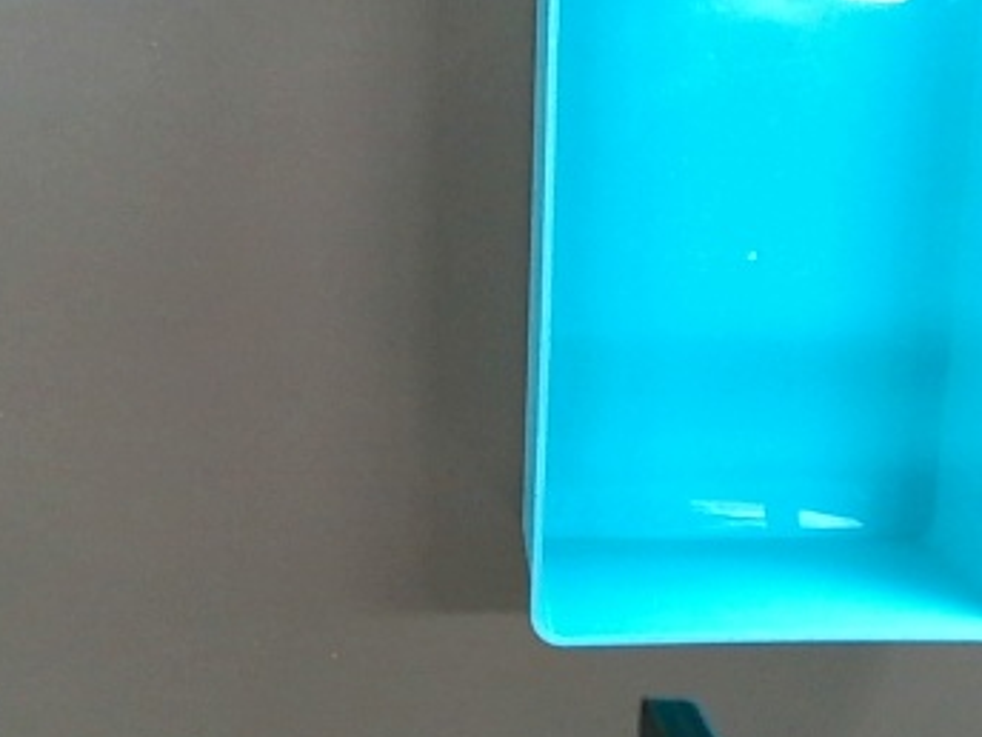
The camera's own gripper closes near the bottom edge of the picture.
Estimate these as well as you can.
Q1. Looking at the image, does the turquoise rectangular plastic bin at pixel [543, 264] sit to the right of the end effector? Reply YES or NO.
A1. YES

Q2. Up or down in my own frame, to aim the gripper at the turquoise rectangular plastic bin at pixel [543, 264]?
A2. up

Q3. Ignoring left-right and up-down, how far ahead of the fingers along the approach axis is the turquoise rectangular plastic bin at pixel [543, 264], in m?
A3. 0.304 m

